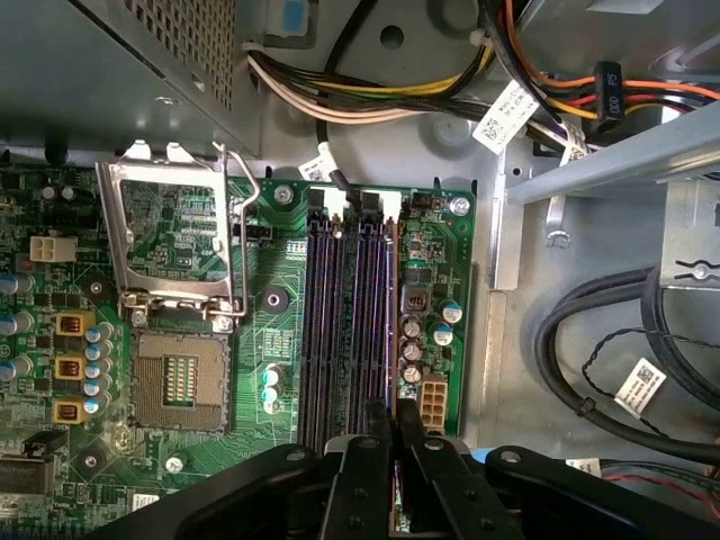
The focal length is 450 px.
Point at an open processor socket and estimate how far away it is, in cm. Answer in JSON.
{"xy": [181, 384], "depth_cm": 18.7}
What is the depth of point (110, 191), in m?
0.163
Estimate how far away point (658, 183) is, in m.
0.144
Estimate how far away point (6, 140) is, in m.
0.182
